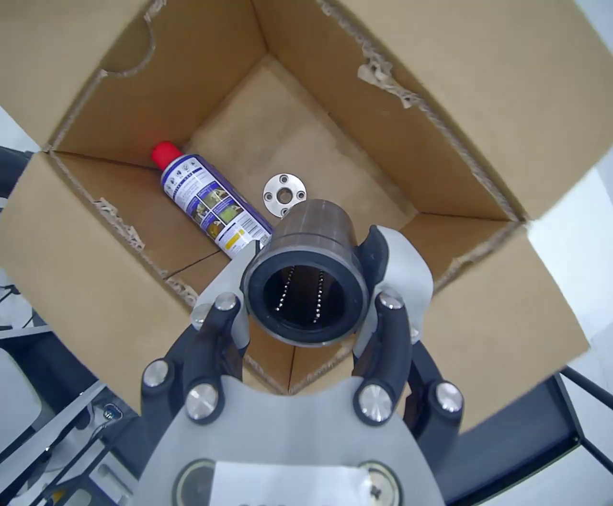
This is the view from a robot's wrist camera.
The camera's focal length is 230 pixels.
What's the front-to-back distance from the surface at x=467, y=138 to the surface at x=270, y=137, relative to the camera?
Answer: 159mm.
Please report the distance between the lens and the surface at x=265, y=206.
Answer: 319mm.
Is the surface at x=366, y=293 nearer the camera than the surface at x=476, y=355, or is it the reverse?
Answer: The surface at x=366, y=293.
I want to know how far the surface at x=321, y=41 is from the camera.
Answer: 176mm.
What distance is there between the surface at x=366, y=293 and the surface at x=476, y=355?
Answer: 155mm.
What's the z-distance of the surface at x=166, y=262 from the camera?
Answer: 202mm.
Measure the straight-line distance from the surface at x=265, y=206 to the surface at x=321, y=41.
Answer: 192mm.
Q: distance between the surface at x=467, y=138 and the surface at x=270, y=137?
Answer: 230mm.
